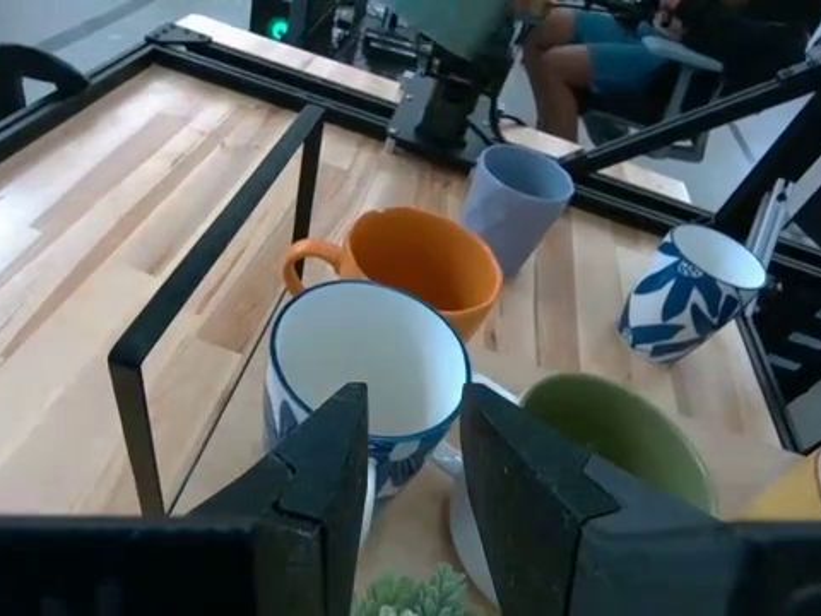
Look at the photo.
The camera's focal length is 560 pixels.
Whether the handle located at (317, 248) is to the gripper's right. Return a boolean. false
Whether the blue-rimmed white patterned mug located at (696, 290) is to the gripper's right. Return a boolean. true
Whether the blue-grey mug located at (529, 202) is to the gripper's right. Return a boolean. true
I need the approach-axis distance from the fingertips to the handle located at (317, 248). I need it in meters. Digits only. 0.201
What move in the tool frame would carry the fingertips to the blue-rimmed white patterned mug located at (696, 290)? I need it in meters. right 0.250; down 0.078; forward 0.326
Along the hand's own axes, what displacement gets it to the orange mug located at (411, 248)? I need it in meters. right 0.013; down 0.024; forward 0.236
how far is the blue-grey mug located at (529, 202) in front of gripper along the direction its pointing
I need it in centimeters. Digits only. 37.7
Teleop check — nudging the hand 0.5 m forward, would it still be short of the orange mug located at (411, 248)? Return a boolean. false
